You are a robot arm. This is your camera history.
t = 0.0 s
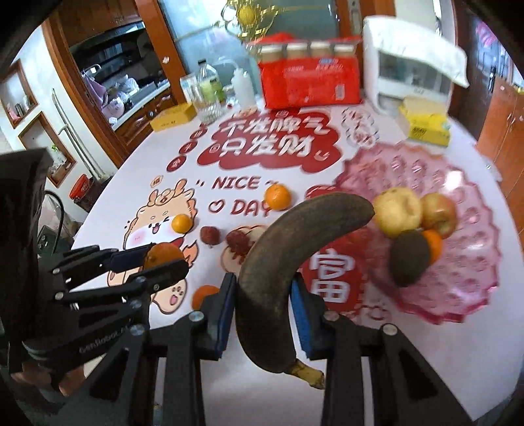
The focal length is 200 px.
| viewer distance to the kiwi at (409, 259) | 16 centimetres |
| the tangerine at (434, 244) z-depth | 18 centimetres |
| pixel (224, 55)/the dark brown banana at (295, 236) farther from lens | Pixel (224, 55) |
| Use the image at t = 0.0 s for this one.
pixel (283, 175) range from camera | 35 centimetres |
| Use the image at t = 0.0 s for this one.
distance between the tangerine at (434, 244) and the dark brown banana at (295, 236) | 20 centimetres |
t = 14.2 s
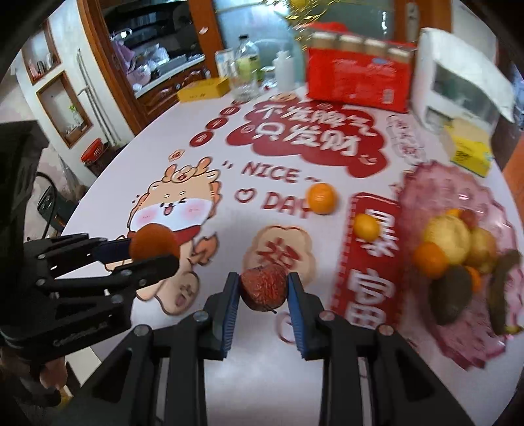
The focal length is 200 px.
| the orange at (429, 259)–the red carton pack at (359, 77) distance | 45 centimetres |
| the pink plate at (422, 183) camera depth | 20 centimetres |
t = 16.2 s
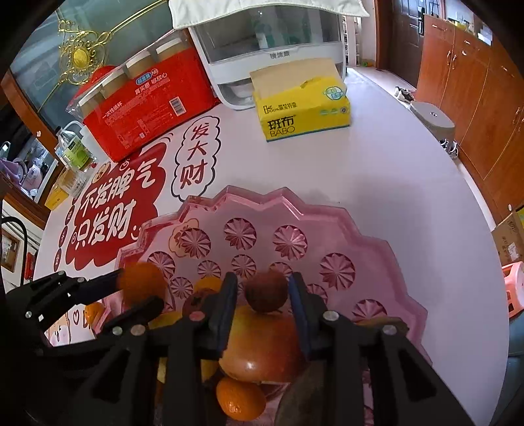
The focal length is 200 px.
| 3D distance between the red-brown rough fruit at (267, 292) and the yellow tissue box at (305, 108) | 23 centimetres |
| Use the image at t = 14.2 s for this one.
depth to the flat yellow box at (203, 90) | 53 centimetres |
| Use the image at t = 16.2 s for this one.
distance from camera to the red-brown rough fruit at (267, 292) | 11 centimetres |
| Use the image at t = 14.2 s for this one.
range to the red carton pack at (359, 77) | 35 centimetres |
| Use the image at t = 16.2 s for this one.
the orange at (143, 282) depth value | 13 centimetres |
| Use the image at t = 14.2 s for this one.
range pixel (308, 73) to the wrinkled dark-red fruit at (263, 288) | 52 centimetres |
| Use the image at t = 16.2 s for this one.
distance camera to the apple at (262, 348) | 10 centimetres |
